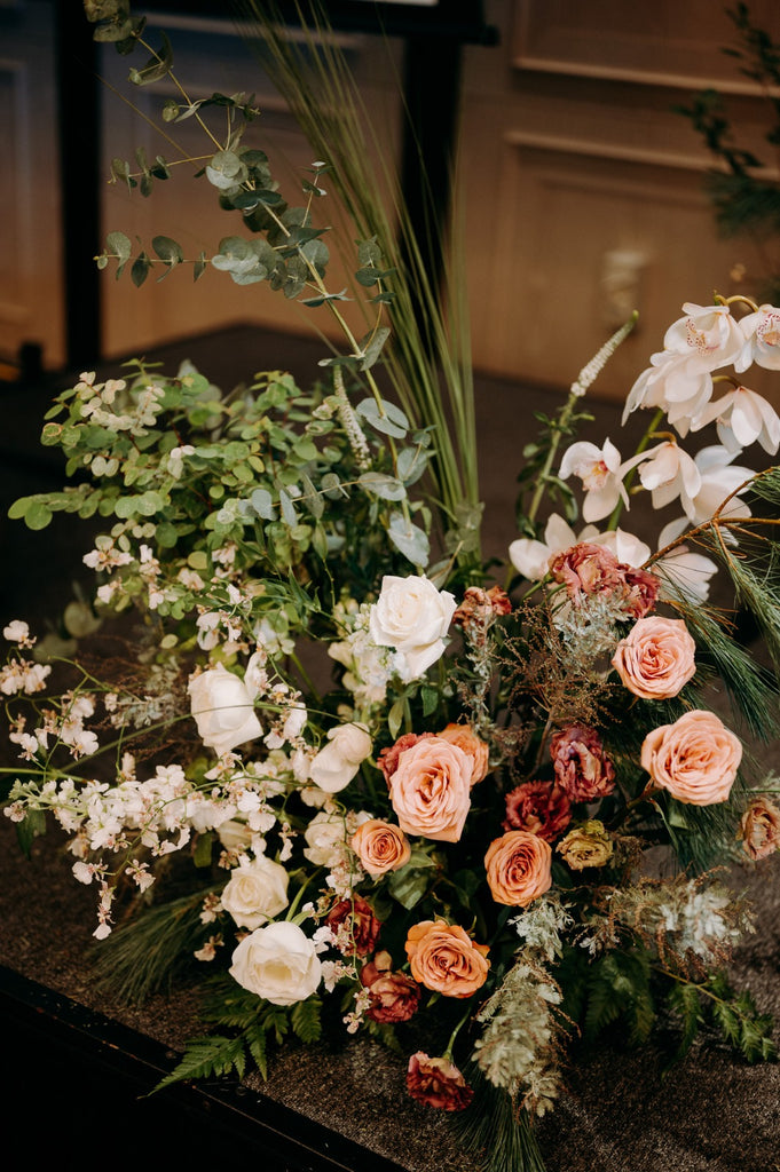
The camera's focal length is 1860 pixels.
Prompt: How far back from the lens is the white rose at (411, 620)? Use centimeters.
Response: 110.3 centimeters.

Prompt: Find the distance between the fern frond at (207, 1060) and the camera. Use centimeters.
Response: 115.9 centimeters.

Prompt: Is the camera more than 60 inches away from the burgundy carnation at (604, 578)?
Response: No.

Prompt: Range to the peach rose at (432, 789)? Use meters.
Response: 1.111 meters.

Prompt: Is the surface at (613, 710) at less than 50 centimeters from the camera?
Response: No.

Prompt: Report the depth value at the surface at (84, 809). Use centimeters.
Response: 115.1 centimeters.

